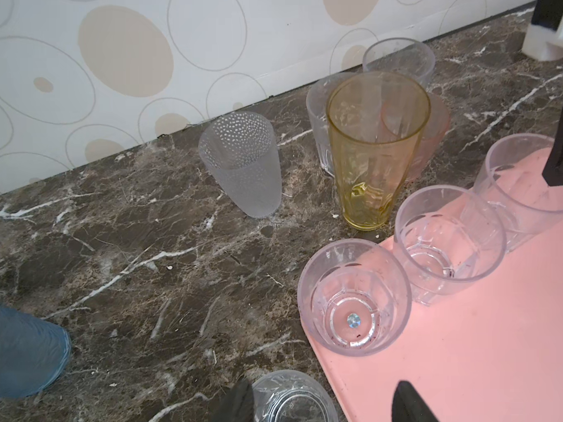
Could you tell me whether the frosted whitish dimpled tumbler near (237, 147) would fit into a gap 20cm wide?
yes
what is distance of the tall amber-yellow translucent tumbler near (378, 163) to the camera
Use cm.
~22.2cm
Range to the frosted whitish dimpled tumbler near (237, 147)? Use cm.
~30.6cm
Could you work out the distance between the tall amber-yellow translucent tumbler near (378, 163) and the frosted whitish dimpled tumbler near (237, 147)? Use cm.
~16.5cm
